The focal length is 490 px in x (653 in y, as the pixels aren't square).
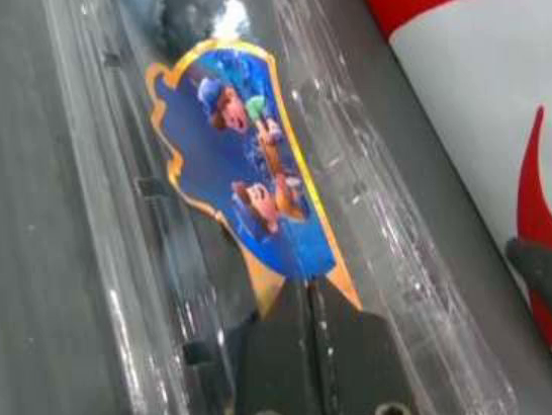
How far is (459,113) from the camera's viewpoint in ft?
0.96

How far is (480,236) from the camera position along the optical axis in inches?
10.94

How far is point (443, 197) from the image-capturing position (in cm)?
27.4

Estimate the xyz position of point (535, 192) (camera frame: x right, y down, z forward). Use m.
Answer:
(0.134, -0.005, 0.258)

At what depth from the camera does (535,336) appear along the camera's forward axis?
0.26m

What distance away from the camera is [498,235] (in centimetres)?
27.4

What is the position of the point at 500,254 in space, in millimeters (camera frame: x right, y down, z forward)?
(126, 20, 277)

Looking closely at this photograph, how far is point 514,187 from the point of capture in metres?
0.27

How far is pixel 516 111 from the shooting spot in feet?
0.87

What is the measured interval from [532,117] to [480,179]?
0.120 feet

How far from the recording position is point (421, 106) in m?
0.32

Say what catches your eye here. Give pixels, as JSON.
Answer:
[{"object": "lid", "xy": [256, 174]}]
